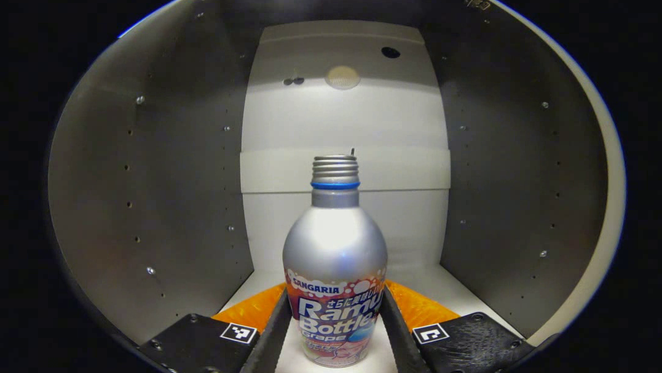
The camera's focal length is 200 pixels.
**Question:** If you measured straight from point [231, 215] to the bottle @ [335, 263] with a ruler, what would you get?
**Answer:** About 22.0 cm.

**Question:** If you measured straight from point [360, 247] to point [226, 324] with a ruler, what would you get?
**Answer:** About 8.3 cm.

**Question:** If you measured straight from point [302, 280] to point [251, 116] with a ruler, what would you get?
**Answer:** About 27.7 cm.

